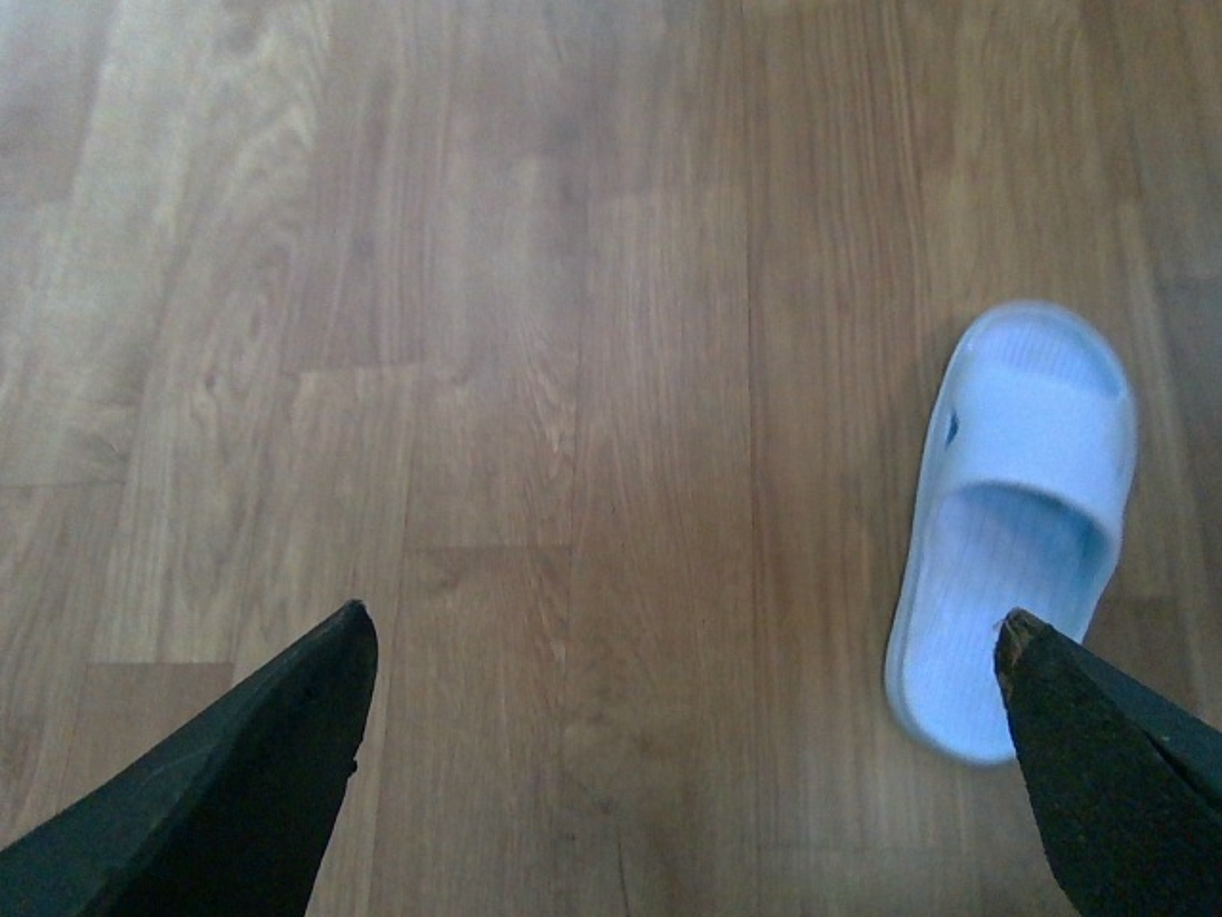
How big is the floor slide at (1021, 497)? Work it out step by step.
Real span ≈ 25.2 cm
Opposite edges: (973, 763), (1057, 306)
Apparent span = sqrt((1057 - 973)^2 + (763 - 306)^2) = 465 px
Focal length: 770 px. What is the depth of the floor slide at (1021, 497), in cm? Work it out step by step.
Depth = focal length * real span / apparent span = 770 * 25.2 / 465 = 41.7 cm
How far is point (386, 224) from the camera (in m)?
0.549
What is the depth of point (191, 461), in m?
0.529
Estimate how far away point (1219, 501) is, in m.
0.392
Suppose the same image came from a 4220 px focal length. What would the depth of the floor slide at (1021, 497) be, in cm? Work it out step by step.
Depth = focal length * real span / apparent span = 4220 * 25.2 / 465 = 228.7 cm
